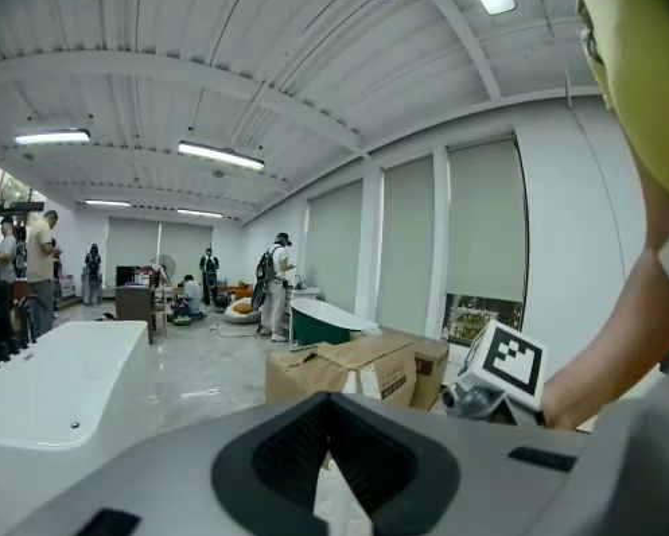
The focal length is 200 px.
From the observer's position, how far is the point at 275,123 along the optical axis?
2268mm

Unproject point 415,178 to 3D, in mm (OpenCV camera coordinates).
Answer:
(981, -1104, 2353)

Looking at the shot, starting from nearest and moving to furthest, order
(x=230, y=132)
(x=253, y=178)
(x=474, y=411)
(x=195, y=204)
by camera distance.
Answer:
(x=474, y=411) → (x=230, y=132) → (x=253, y=178) → (x=195, y=204)

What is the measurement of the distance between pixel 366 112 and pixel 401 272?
1922 mm

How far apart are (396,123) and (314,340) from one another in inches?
106.52

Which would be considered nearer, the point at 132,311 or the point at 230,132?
the point at 132,311

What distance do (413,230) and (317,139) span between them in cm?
179.5

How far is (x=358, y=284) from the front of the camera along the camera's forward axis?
2.709 m

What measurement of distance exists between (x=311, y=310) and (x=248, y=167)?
9.007 ft

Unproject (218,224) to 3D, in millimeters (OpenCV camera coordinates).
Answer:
(-2839, -1149, 4599)

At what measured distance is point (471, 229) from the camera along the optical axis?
72.70 inches

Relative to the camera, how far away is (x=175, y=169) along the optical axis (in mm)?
2951

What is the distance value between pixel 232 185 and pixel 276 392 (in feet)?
13.558

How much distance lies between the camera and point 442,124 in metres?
1.943

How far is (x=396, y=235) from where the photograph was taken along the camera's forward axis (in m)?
2.521

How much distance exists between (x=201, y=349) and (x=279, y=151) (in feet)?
9.958

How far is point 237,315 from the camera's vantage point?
137.26 inches

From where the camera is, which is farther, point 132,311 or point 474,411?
point 132,311

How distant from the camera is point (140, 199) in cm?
351.8

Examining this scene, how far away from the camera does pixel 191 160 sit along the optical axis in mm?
2728

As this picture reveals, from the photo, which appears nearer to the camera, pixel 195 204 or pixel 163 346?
pixel 163 346

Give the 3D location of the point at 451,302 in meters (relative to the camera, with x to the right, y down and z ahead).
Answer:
(1.210, 0.328, 1.930)

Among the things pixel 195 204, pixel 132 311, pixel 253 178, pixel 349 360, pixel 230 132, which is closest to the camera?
pixel 349 360
